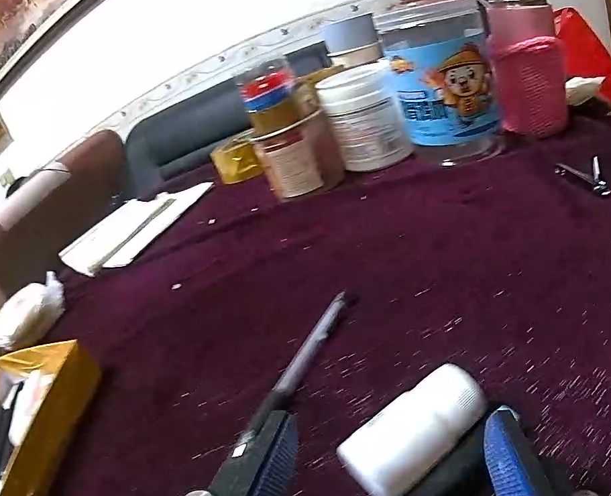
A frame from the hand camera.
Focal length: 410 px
The camera is separated from the spot at pixel (121, 230) by 0.646 m.
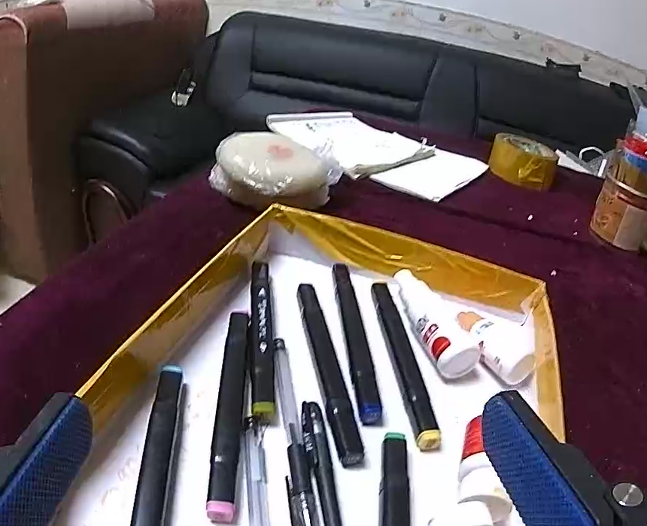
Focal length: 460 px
The camera is separated from the spot at pixel (198, 448) by 0.216 m.
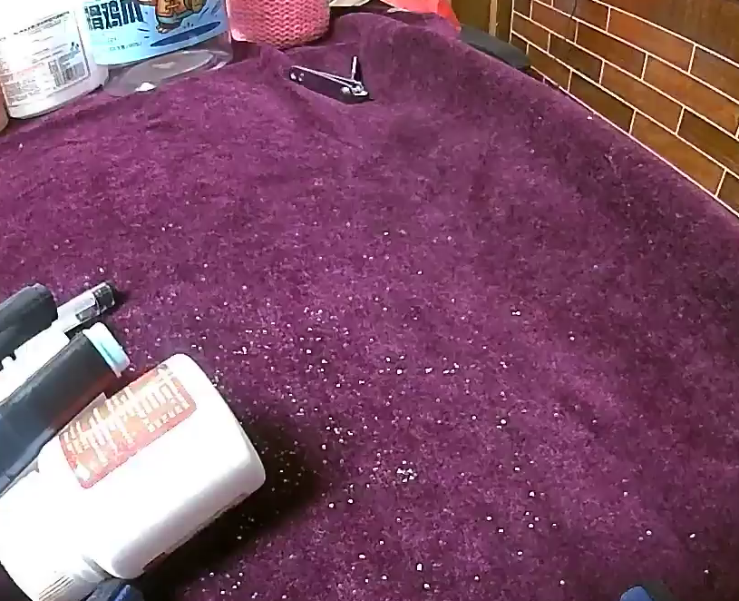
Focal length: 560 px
The camera is separated from the spot at pixel (51, 388) by 0.102 m.
